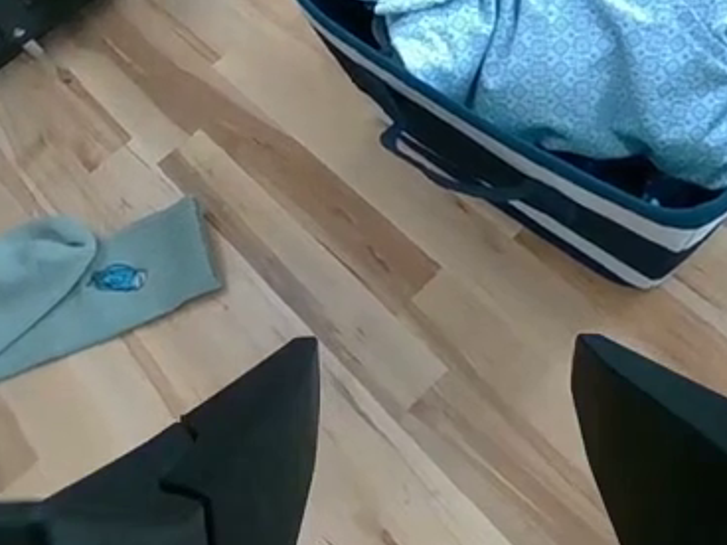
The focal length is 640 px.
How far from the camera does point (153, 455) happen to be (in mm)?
67

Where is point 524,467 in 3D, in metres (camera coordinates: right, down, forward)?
(0.089, 0.107, 0.351)

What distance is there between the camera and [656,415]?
76mm

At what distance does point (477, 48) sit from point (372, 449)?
0.764 ft

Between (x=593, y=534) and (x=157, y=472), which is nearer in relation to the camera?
(x=157, y=472)

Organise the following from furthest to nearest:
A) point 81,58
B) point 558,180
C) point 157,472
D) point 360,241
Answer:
point 81,58, point 360,241, point 558,180, point 157,472

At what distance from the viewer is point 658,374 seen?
86 millimetres

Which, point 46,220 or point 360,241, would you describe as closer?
point 360,241

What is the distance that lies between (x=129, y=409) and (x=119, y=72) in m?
0.307

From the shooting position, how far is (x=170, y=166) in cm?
50.5

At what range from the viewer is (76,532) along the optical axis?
3.9 cm

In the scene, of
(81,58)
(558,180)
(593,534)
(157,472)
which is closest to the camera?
(157,472)

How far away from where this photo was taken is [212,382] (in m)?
0.420

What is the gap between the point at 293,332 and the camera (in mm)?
420

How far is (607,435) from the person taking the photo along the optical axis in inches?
3.58

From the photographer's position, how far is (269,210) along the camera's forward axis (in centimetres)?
46.4

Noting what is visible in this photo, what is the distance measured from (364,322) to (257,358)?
0.073 metres

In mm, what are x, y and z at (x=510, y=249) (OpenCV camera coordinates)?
(94, -15, 406)

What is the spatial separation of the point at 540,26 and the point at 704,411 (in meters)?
0.287

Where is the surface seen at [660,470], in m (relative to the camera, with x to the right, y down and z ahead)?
(0.036, 0.024, 0.076)

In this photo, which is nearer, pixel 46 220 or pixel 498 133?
pixel 498 133

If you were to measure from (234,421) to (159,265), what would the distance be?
0.412 metres

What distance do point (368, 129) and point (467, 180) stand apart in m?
0.103
